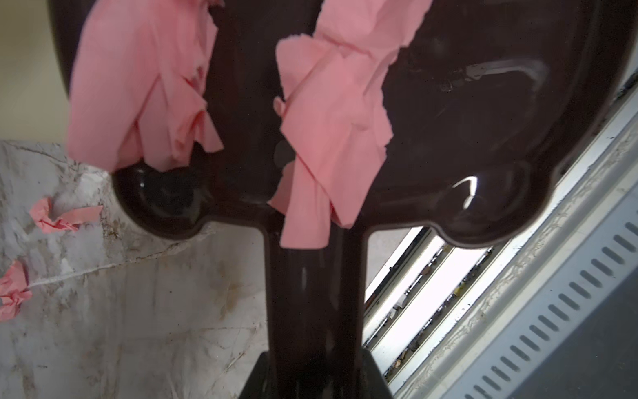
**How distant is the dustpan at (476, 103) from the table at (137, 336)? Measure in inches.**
around 14.4 in

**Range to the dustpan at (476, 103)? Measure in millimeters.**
around 85 mm

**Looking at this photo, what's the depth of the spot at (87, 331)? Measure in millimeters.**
around 306 mm

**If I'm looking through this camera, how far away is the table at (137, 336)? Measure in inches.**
around 11.6 in

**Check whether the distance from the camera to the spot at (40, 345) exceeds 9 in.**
yes

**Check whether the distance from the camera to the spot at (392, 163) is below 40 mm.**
no

